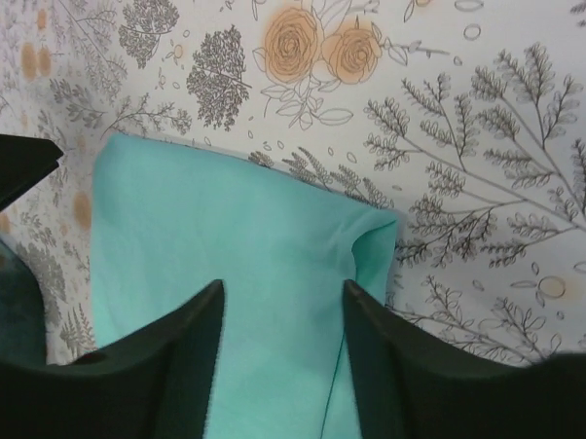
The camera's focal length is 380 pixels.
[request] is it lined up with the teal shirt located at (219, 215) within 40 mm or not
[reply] No
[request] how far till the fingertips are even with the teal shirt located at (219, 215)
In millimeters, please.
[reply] 82 mm or so.
